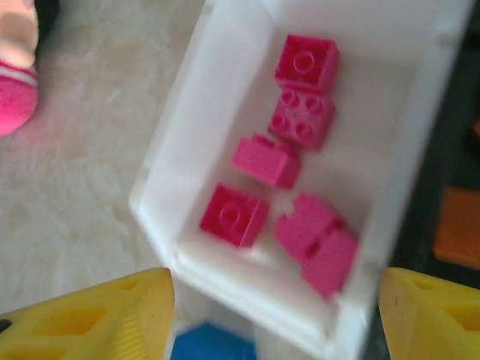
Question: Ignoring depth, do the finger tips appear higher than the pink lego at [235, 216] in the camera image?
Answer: no

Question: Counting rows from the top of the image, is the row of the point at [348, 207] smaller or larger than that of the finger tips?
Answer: smaller

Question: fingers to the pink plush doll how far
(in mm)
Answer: 345

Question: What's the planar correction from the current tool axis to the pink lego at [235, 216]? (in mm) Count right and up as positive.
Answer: [-24, -48]

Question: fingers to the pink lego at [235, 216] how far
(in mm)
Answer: 113

